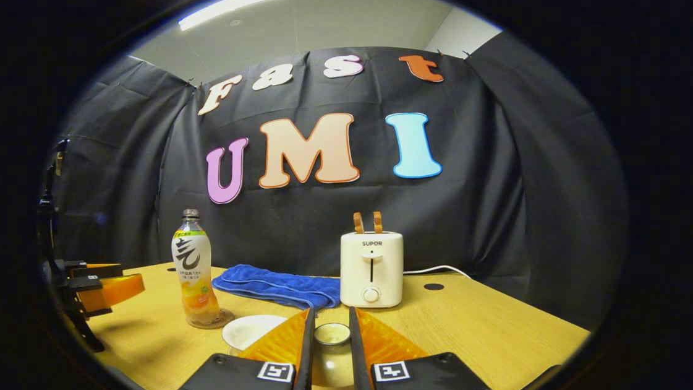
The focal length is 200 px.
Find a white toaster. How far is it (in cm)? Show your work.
Location: (371, 251)
Endpoints: (340, 269), (403, 269)
Apparent size = 403 - 340 = 63 px
True size ~ 12.8 cm
Depth = focal length * true size / apparent size = 200 * 12.8 / 63 = 40.6 cm
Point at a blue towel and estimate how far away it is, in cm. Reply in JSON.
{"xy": [299, 291], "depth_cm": 42.7}
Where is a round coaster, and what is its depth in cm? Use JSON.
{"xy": [225, 317], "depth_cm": 30.0}
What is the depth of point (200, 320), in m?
0.25
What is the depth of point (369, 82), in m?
0.68
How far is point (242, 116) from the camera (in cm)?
78.4
